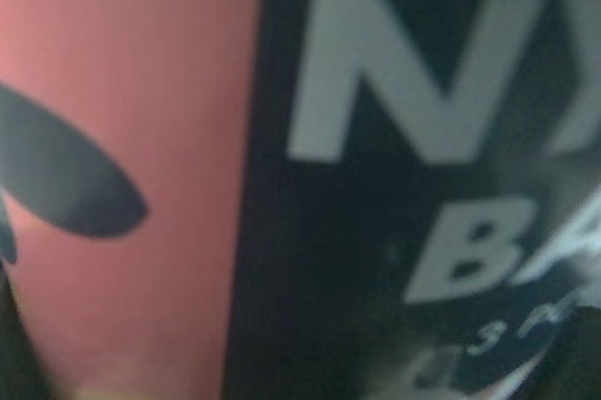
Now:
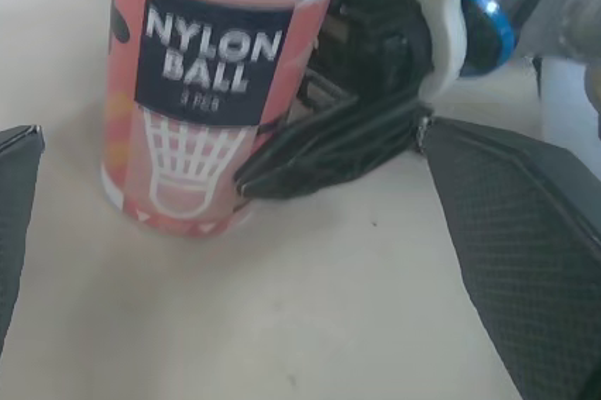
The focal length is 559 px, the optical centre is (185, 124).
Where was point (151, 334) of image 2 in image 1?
out of view
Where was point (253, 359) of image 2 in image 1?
out of view
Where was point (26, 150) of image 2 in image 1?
on the gripper
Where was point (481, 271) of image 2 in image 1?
on the gripper
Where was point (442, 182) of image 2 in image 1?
on the gripper
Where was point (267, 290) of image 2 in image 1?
out of view
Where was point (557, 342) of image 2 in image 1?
on the gripper
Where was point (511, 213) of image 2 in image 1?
on the gripper
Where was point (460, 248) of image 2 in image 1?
on the gripper
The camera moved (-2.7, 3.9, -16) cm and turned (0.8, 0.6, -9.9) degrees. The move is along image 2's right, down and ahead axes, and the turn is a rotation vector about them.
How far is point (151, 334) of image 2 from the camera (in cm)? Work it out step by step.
Match in image 1: out of view, so can't triangulate
Estimated depth ≈ 17.3 cm
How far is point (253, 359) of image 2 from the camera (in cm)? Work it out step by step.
Match in image 1: out of view, so can't triangulate
Estimated depth ≈ 17.3 cm
